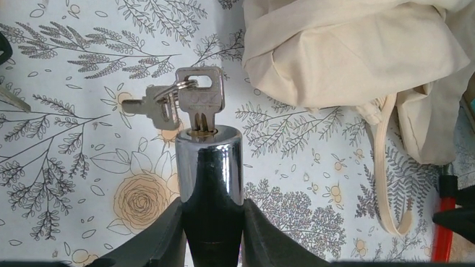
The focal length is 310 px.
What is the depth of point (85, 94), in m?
0.20
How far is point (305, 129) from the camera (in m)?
0.28
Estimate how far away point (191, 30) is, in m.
0.24
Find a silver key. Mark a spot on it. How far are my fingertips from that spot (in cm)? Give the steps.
Where the fingertips would meet: at (215, 203), depth ≈ 14.9 cm
Silver key: at (199, 100), depth ≈ 11.2 cm
Forward = object depth − fingertip depth = 11.2 − 14.9 = -3.7 cm
Right of the fingertips ≈ -0.5 cm
Down from the fingertips ≈ -4.2 cm
Distance = √(forward² + right² + down²) = √((-3.7)² + (-0.5)² + (-4.2)²) = 5.6 cm
